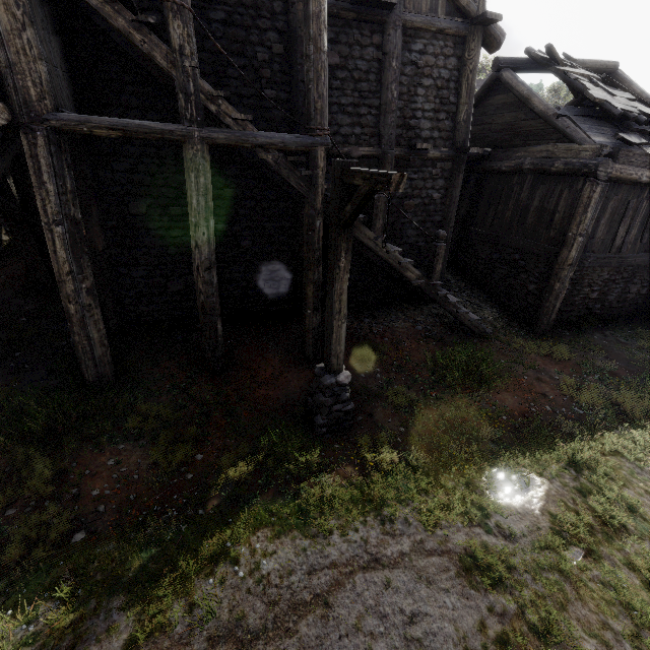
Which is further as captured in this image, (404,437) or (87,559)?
(404,437)

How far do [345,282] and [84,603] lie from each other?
5.17 m

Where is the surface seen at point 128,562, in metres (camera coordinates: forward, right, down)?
(4.11, -2.48, 3.00)

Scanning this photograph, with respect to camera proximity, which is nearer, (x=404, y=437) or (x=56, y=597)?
(x=56, y=597)

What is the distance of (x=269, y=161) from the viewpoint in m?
6.36

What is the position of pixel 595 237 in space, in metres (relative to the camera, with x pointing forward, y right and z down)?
(9.98, 8.31, -2.70)

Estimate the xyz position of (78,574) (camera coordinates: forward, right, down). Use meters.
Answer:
(3.88, -2.94, 2.98)

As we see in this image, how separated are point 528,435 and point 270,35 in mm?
10346

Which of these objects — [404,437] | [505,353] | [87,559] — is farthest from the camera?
[505,353]

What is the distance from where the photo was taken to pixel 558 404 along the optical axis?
25.2 ft

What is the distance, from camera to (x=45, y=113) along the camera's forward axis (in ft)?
16.6

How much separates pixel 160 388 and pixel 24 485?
8.90ft

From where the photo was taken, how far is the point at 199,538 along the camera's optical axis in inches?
175

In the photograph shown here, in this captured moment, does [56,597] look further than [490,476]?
No

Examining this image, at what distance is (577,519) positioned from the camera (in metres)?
5.00

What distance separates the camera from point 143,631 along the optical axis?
11.4 feet

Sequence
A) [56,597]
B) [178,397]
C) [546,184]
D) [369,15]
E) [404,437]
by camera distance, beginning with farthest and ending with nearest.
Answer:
[546,184] > [369,15] > [178,397] > [404,437] > [56,597]

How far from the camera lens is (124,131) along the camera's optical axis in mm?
5430

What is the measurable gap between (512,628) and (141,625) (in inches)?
164

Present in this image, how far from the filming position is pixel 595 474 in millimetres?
5773

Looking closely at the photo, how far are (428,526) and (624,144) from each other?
12.0 metres

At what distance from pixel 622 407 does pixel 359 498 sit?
22.7 feet

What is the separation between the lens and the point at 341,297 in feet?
17.8
